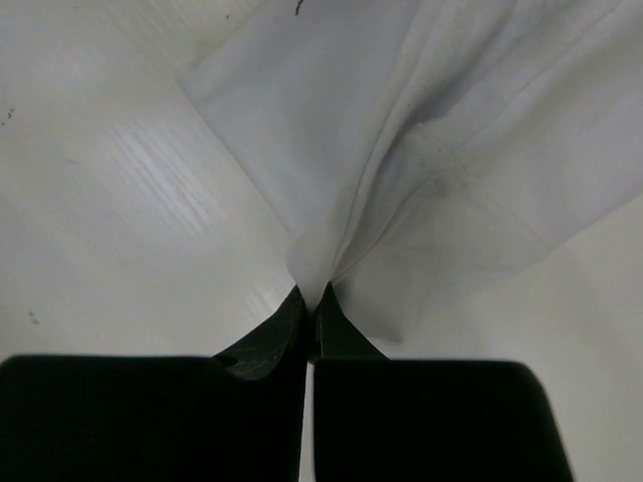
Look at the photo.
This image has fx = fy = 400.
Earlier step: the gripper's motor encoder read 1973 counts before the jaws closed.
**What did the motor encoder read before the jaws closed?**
1973 counts

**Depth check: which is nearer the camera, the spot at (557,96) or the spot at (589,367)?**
spot at (557,96)

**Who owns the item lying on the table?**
Can't tell from the photo.

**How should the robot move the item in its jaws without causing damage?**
Lift it slowly and keep a gentle but firm pinch so it doesn't slip or tear.

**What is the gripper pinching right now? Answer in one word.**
Fabric

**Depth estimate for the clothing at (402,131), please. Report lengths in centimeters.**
19.2

